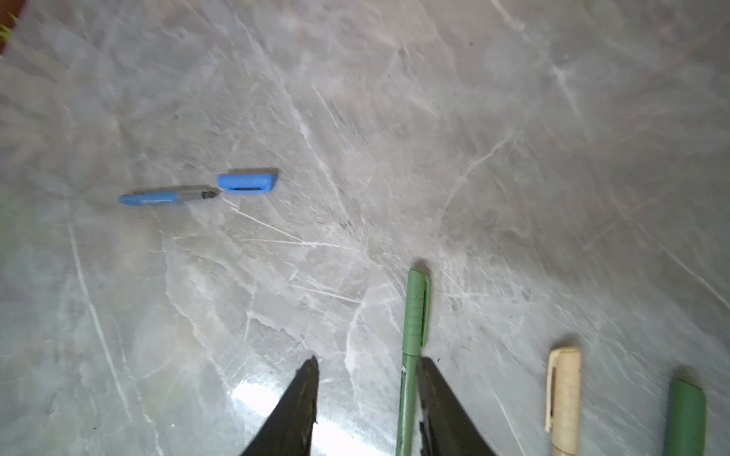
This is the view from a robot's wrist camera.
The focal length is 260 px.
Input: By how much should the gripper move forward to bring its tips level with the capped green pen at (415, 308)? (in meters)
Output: 0.083 meters
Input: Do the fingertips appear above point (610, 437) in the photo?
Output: yes
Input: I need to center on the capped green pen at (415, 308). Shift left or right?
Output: right
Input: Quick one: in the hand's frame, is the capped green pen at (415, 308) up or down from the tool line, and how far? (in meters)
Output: down by 0.048 meters
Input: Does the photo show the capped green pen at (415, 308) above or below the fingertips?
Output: above
